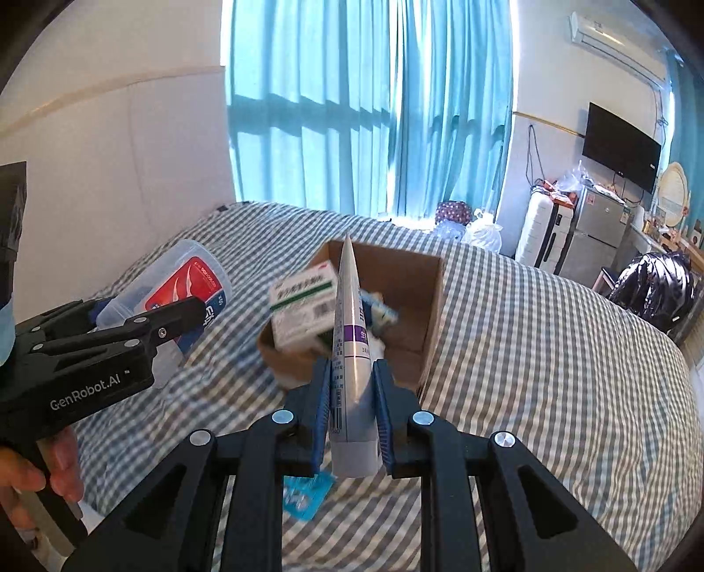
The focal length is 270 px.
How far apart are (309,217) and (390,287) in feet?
1.29

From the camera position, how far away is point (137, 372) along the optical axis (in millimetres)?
78

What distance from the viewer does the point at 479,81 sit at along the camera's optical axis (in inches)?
56.09

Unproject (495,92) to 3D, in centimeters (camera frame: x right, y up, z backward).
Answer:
(110.2, 155.5, -141.6)

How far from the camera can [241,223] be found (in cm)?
71.3

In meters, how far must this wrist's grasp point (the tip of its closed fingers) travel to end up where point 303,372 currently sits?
0.17

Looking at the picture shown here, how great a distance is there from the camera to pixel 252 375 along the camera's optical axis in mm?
359

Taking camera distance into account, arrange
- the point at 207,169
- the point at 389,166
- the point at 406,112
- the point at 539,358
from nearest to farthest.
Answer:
the point at 539,358
the point at 207,169
the point at 406,112
the point at 389,166

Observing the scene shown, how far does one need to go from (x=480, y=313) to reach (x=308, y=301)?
316 mm

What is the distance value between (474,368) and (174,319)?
375 millimetres

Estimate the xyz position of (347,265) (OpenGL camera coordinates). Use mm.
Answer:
(-2, 14, -131)

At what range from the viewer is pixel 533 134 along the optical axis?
138.8 cm

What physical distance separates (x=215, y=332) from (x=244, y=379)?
4.04 inches

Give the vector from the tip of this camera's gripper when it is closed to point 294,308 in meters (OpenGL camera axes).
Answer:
(-0.060, 0.023, -0.148)

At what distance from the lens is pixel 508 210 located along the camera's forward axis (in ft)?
5.96

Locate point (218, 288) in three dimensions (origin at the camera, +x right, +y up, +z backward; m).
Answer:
(-0.087, 0.004, -0.162)

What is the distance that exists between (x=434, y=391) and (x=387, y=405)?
0.970 feet

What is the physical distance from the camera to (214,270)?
0.16 m

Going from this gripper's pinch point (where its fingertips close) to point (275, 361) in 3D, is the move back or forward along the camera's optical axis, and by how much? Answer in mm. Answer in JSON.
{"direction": "forward", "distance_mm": 162}

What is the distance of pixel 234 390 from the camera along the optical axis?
1.114ft

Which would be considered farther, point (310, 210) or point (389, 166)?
point (389, 166)

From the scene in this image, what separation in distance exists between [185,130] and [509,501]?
88.7 cm

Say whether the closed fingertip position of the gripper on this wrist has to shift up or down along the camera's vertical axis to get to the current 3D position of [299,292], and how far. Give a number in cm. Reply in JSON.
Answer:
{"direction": "up", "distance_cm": 4.0}

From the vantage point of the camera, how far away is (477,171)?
6.210 ft

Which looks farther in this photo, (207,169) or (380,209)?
(380,209)

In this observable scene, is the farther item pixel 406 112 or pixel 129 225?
pixel 406 112

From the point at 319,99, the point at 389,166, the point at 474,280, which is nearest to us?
the point at 474,280
